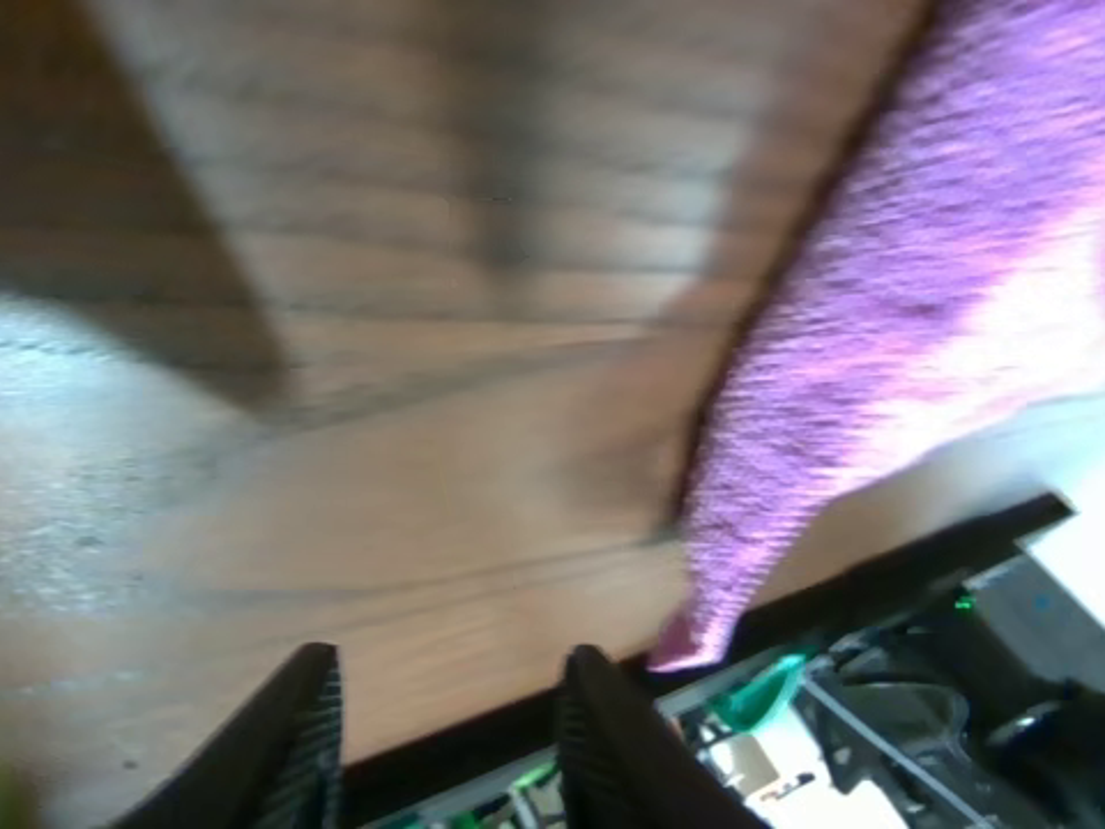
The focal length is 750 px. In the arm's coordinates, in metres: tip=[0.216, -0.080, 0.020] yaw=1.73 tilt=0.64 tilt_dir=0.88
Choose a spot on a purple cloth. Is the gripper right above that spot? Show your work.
Purple cloth: pixel (977, 295)
Spot straight below the gripper: (333, 465)
Offset right in the image ~ 0.099 m
Offset up in the image ~ 0.016 m
Image right, in the arm's axes = (cos(yaw), sin(yaw)) = (cos(1.73), sin(1.73)) = (-0.159, 0.987)
Image up, in the arm's axes = (-sin(yaw), cos(yaw)) = (-0.987, -0.159)
Move = offset right * image right + offset up * image up = 0.099 * (-0.159, 0.987) + 0.016 * (-0.987, -0.159) = (-0.032, 0.095) m
Target = tip + move = (0.216, -0.080) + (-0.032, 0.095) = (0.184, 0.015) m
Length of the move = sqrt((-0.032)**2 + 0.095**2) = 0.100 m
Lined up (within 0.02 m)? 0.100 >= 0.02, so no
